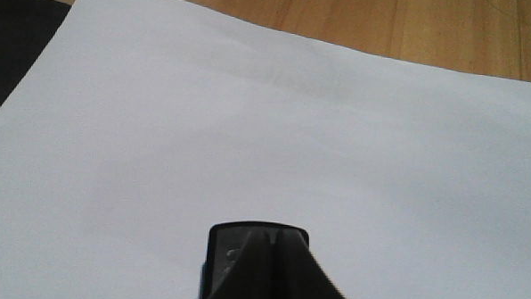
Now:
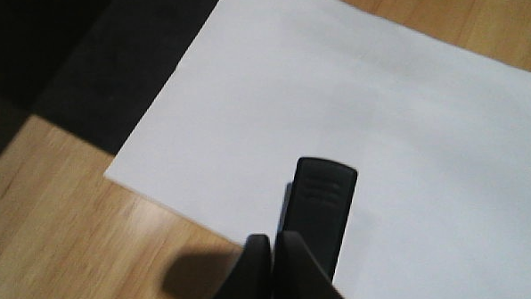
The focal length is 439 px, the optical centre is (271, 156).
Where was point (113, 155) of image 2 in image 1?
out of view
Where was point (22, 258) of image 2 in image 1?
out of view
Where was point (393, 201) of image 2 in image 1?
[364, 278]
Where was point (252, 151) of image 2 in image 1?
[130, 238]
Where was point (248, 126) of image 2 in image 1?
[119, 199]
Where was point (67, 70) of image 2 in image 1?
out of view
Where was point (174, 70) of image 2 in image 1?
out of view
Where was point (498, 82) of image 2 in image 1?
[452, 93]
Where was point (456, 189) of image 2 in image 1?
[446, 243]
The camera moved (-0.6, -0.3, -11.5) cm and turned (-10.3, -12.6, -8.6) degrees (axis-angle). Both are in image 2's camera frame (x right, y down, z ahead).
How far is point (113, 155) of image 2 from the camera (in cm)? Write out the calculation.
Same point in image 1: out of view, so can't triangulate
Depth ≈ 34.1 cm
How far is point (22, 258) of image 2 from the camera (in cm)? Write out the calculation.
Same point in image 1: out of view, so can't triangulate
Depth ≈ 32.5 cm
